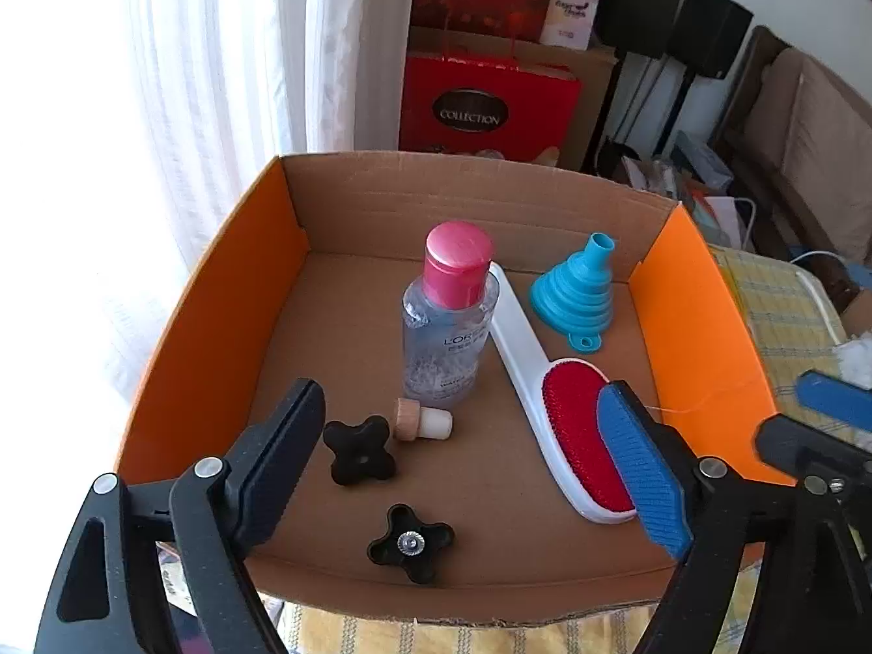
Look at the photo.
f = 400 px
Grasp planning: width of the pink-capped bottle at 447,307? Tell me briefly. For the pink-capped bottle at 447,307, the width is 4.1 cm.
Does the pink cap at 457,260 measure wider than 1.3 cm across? Yes
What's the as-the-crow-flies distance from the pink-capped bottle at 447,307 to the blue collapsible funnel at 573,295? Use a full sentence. distance from the pink-capped bottle at 447,307 to the blue collapsible funnel at 573,295 is roughly 13.6 cm
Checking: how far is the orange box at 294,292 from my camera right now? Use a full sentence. Looking through the camera, the orange box at 294,292 is about 28.7 cm away.
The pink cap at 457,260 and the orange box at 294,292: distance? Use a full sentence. The distance separating the pink cap at 457,260 and the orange box at 294,292 is roughly 18.2 cm.
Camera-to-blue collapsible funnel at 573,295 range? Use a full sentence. The distance between the lens and the blue collapsible funnel at 573,295 is 27.7 cm.
